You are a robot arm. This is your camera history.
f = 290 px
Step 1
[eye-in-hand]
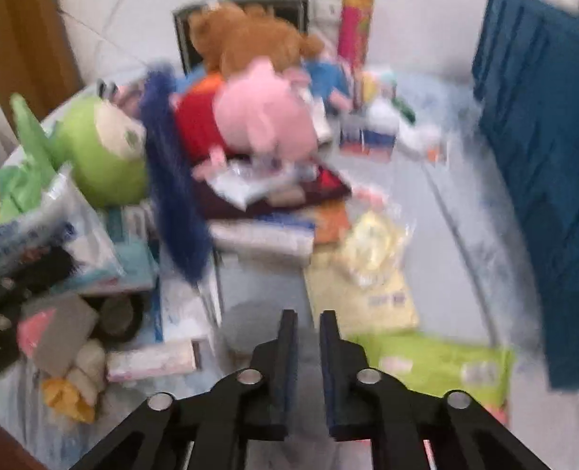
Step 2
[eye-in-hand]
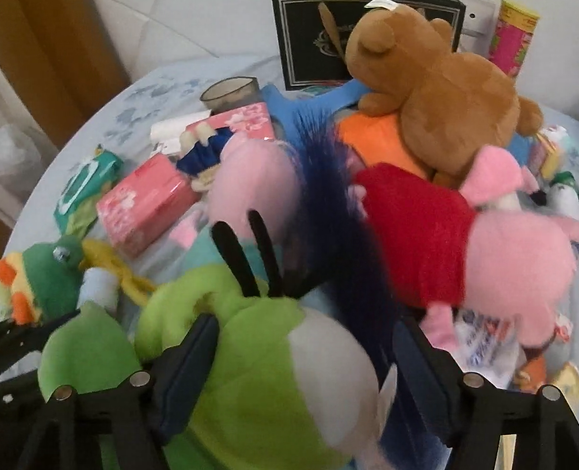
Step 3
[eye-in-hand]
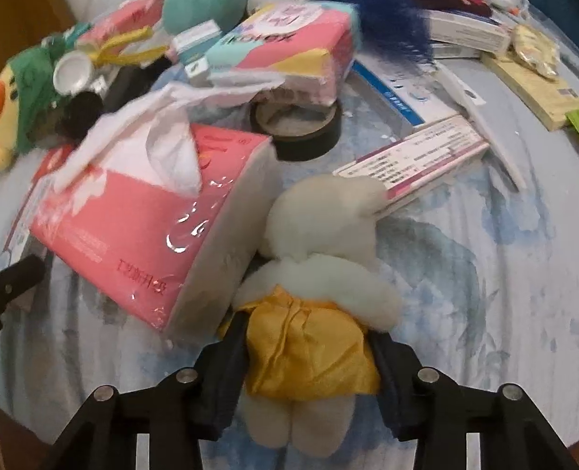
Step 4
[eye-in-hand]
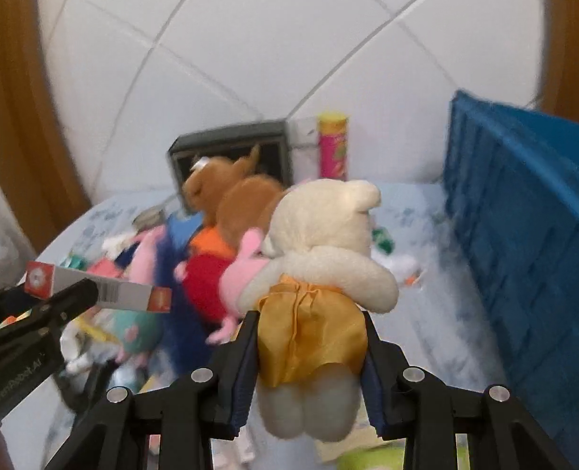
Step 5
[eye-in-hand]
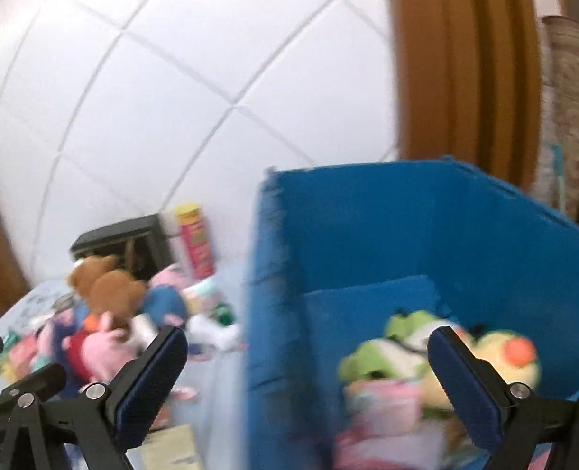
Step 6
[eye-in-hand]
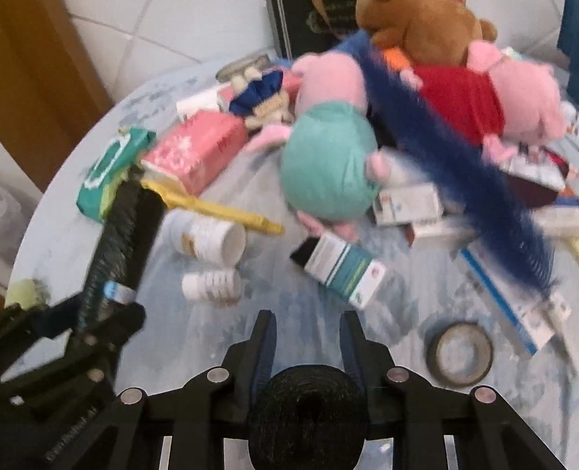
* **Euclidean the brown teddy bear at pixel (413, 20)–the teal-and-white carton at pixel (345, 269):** 31 centimeters.
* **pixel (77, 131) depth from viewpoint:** 62 centimeters.
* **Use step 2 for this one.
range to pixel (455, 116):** 19 centimeters.
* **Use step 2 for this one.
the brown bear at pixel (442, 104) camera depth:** 19 centimeters.
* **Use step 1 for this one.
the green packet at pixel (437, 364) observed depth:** 21 centimeters.
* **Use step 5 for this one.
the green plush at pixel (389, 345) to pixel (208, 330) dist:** 35 centimeters.
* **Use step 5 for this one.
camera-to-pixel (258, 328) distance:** 21 centimeters.
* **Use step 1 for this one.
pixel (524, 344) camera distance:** 23 centimeters.
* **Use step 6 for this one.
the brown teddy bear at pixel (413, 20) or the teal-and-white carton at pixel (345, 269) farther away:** The brown teddy bear.
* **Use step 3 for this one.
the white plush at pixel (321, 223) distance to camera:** 11 centimeters.
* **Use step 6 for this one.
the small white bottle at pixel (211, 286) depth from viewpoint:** 25 centimeters.
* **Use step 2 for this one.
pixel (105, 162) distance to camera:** 35 centimeters.
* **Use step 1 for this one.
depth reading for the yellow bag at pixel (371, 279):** 28 centimeters.
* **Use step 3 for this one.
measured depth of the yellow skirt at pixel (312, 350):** 9 centimeters.
